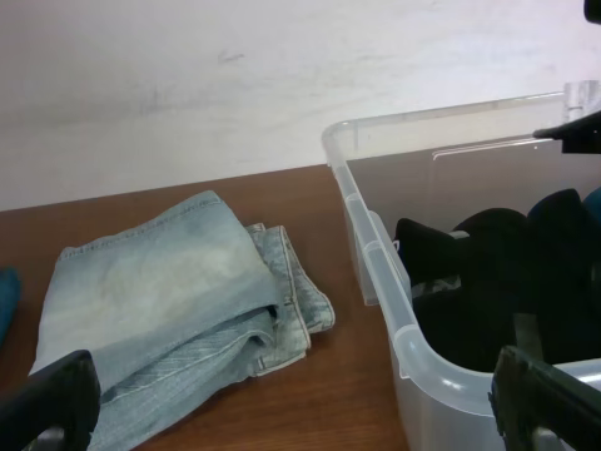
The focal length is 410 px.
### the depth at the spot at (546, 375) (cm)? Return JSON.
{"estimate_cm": 7.7}

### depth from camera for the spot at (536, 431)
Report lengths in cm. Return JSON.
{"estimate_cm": 8.2}

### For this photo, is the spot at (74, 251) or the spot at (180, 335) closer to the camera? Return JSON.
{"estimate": "spot at (180, 335)"}

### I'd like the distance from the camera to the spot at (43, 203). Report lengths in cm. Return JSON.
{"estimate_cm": 62.5}

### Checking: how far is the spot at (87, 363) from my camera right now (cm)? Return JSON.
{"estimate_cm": 9.1}

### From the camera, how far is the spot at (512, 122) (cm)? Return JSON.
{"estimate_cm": 35.5}

